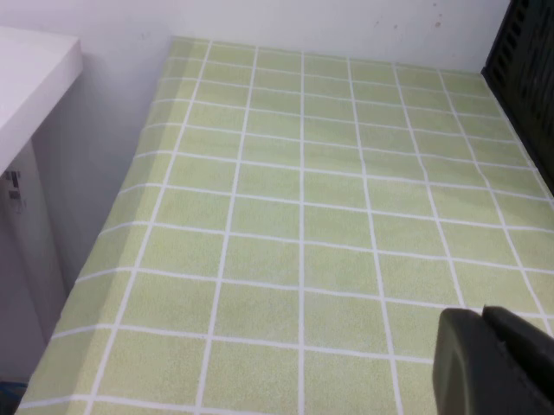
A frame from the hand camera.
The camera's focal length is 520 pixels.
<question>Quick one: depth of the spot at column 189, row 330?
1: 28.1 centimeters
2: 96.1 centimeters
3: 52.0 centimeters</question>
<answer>1</answer>
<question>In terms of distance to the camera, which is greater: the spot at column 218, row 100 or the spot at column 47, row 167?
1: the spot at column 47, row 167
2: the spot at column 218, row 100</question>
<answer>1</answer>
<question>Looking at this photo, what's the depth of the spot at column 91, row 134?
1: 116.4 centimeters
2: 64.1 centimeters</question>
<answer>2</answer>
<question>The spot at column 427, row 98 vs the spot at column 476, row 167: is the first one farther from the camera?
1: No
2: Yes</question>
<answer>2</answer>
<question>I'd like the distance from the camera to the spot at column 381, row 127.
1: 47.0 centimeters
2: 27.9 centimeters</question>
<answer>1</answer>
